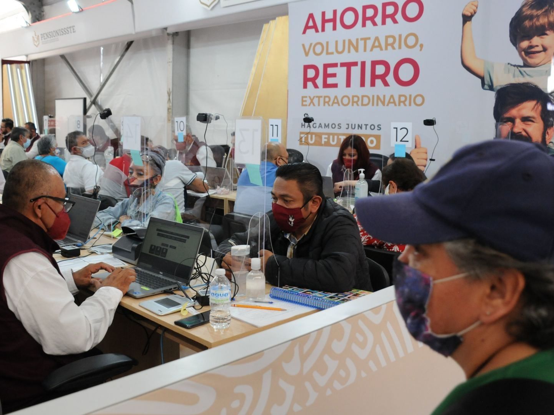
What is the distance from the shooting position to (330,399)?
1.31m

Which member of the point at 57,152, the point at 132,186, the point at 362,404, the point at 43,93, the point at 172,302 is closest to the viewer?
the point at 362,404

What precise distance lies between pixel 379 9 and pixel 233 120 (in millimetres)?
3090

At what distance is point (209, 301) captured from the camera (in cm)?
235

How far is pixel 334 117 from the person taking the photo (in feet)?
21.3

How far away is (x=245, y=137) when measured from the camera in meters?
2.86

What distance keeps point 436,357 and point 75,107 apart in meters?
10.8

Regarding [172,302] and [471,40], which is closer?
[172,302]

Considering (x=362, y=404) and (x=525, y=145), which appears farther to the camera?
(x=362, y=404)

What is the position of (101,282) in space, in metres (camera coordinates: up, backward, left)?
(-0.37, -2.58, 0.87)

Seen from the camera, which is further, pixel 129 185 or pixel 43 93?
pixel 43 93

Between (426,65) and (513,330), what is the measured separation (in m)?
5.37

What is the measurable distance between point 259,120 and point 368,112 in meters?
3.63

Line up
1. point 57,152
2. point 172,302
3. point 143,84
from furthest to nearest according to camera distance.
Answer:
point 143,84, point 57,152, point 172,302

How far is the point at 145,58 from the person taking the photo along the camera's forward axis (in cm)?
943

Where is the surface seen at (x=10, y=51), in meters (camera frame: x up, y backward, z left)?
(3.63, -11.93, 6.19)

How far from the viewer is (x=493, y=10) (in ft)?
17.0

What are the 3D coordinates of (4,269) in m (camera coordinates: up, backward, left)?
(-0.22, -1.80, 0.95)

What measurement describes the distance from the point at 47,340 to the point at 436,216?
1572 millimetres

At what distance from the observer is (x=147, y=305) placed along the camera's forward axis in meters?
2.31

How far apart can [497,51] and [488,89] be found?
1.22 feet

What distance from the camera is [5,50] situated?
12073mm

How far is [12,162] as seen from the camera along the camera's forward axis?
7.61m
